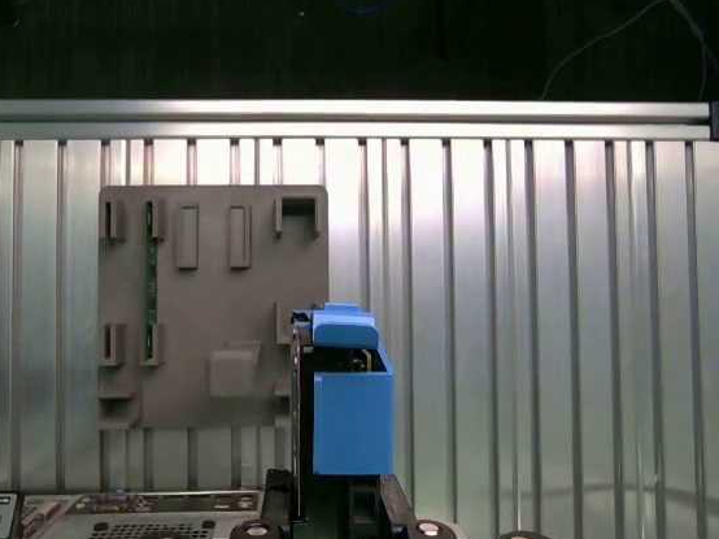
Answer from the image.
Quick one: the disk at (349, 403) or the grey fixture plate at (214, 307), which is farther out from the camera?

The grey fixture plate.

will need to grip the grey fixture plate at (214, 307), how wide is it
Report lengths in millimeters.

About 175 millimeters.

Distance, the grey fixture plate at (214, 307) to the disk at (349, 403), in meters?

About 0.350 meters.

